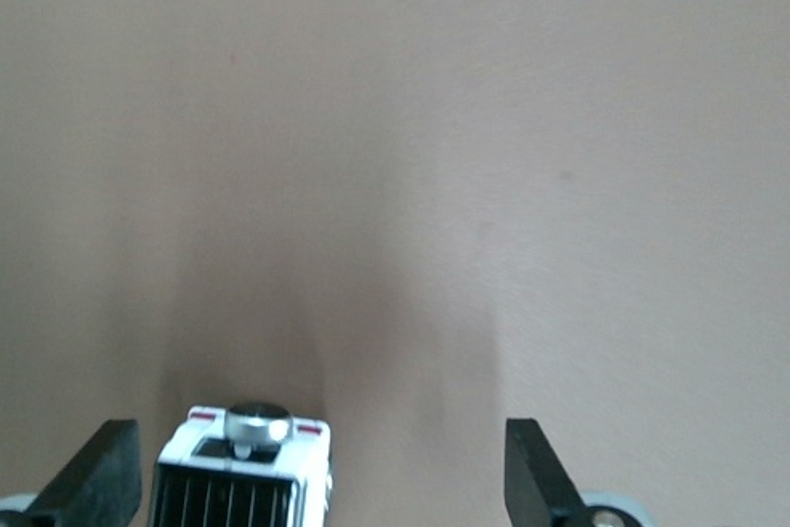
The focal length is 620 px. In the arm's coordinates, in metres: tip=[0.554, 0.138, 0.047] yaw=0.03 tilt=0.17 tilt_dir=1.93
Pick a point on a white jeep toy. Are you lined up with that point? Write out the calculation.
White jeep toy: at (241, 492)
Spot straight below the gripper: (343, 383)
Error right in the picture ≈ -0.023 m
Error up in the picture ≈ -0.017 m
Picture right, in the arm's axes = (cos(yaw), sin(yaw)) = (cos(0.03), sin(0.03)) = (1.000, 0.030)
Picture up, in the arm's axes = (-sin(yaw), cos(yaw)) = (-0.030, 1.000)
Move = error right · picture right + error up · picture up = -0.023 · (1.000, 0.030) + (-0.017) · (-0.030, 1.000) = (-0.022, -0.018) m
Target = tip + move = (0.554, 0.138) + (-0.022, -0.018) = (0.532, 0.120) m
Length of the move = √((-0.022)² + (-0.018)²) = 0.028 m
Lined up (within 0.02 m)? 0.028 ≥ 0.02, so no
